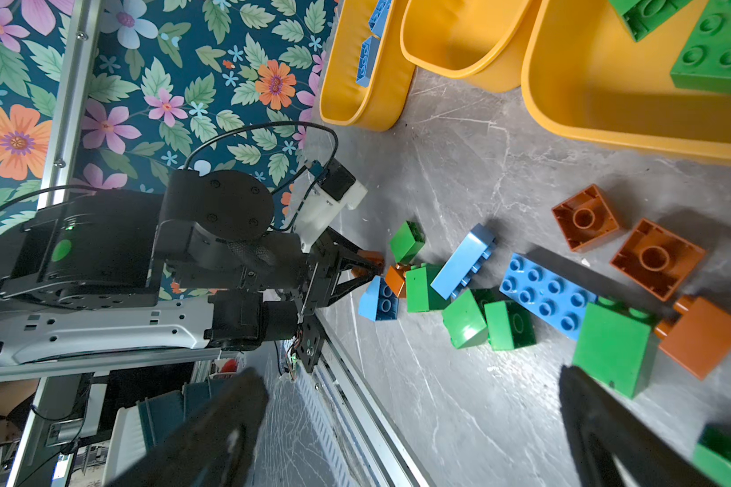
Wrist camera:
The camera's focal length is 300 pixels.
1. Gripper aimed at the long blue brick near (546,293), within 5 centimetres? Write 1 for yes and 0 for no.
0
2. How much further along its pointing direction must the tool tip go to reach the level of the long blue brick near (546,293) (cm)? Round it. Reply in plain English.
10 centimetres.
